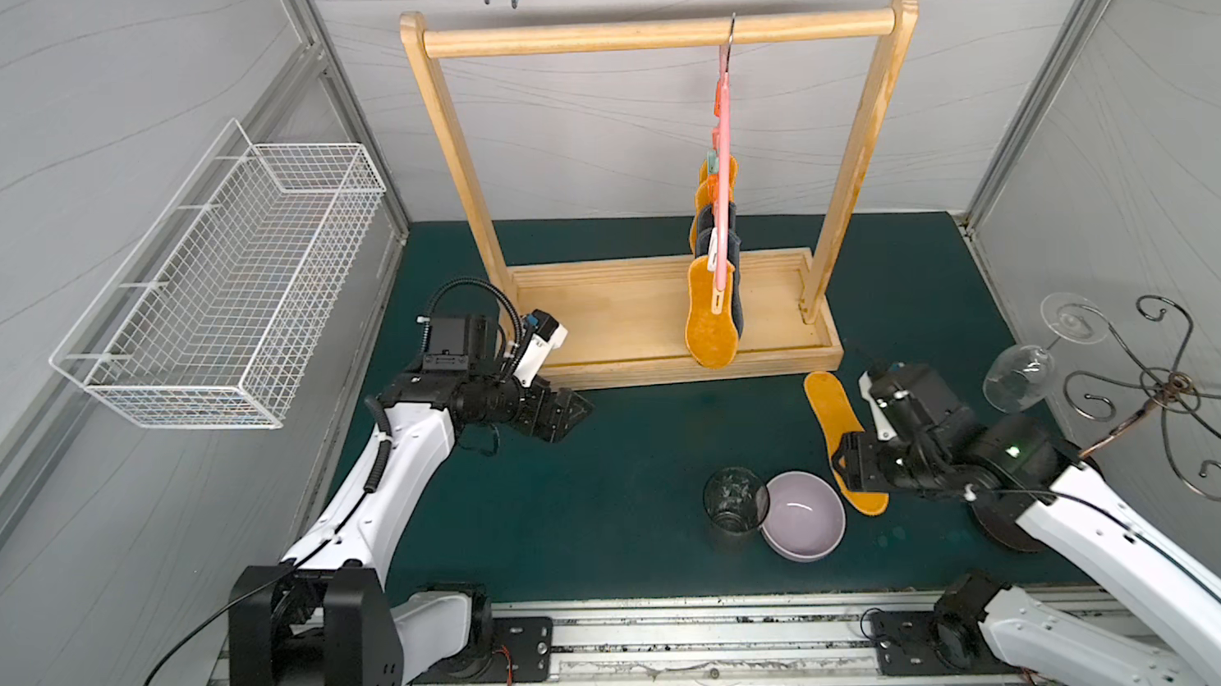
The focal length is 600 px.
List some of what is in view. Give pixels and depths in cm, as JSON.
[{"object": "hanging wine glass", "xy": [1073, 317], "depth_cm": 68.0}, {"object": "metal glass holder stand", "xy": [1173, 391], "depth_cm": 63.1}, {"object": "white wire basket", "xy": [274, 235], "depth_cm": 77.6}]
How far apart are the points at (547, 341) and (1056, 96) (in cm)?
94.4
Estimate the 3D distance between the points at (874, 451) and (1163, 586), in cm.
27.0
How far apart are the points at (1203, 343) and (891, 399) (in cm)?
47.7
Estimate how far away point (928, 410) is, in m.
0.565
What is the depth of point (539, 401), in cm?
72.5
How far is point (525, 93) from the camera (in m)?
1.062
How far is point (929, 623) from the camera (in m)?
0.773
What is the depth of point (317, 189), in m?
0.823
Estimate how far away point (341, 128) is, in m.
1.046
